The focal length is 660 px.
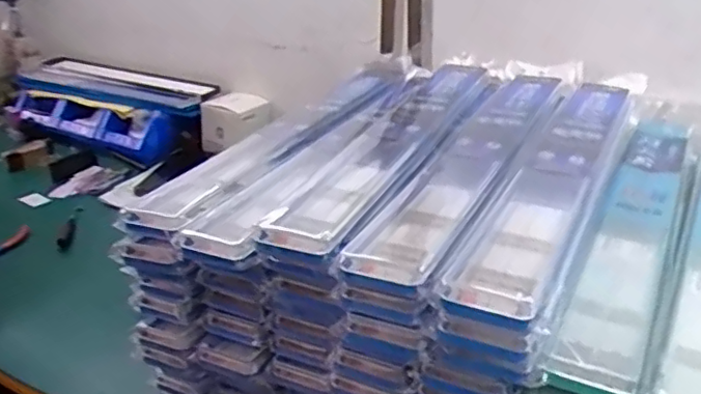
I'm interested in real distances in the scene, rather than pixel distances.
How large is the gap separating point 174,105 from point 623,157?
1.01m

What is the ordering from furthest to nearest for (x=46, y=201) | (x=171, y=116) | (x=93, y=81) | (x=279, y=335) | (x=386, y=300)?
1. (x=93, y=81)
2. (x=171, y=116)
3. (x=46, y=201)
4. (x=279, y=335)
5. (x=386, y=300)

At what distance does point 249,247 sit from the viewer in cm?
45.4

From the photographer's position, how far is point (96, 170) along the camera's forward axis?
1.32 metres

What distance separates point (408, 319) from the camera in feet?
1.30

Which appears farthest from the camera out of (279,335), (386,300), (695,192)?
(695,192)

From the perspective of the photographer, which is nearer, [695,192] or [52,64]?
[695,192]

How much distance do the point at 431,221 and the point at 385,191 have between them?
0.05 m

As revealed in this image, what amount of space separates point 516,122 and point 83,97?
1.10 meters

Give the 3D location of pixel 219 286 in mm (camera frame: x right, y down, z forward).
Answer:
(-105, 72, 528)

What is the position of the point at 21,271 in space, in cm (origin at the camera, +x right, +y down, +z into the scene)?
(-48.1, 10.8, 96.1)

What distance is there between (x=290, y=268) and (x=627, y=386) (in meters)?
0.22

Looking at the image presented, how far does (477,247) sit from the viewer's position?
0.43 meters

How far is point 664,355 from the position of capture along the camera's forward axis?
0.40m

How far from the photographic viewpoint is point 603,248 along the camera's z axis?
1.725 feet

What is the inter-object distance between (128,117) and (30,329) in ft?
2.28

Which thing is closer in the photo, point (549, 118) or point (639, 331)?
point (639, 331)

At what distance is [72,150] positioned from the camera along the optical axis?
1.32 meters

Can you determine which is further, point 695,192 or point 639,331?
point 695,192

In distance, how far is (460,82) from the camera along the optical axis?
0.73 meters

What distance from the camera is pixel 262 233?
0.45 meters

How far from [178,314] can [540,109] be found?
0.40 m

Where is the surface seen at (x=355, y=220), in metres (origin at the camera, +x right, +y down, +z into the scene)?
(0.003, 0.016, 0.455)
